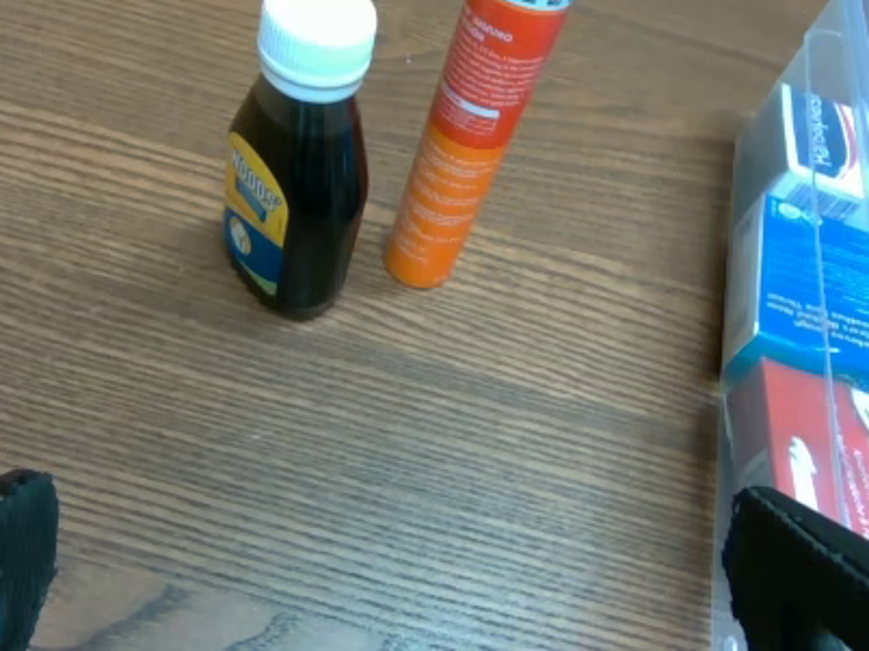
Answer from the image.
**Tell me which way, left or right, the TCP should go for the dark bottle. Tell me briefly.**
Left for the dark bottle.

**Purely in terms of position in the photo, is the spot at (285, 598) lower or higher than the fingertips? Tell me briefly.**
The spot at (285, 598) is lower in the photo.

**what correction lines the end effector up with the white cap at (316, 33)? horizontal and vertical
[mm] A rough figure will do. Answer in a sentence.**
Translate 17 mm to the left and 47 mm up.

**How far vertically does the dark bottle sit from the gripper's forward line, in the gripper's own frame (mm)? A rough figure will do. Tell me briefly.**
Around 10 mm up, I think.

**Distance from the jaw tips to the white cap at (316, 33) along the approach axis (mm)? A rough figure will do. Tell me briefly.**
Approximately 109 mm.

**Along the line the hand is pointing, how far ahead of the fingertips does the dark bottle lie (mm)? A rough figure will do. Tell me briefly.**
120 mm more.

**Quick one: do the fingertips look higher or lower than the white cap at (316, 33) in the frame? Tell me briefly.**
The fingertips are lower in the frame.

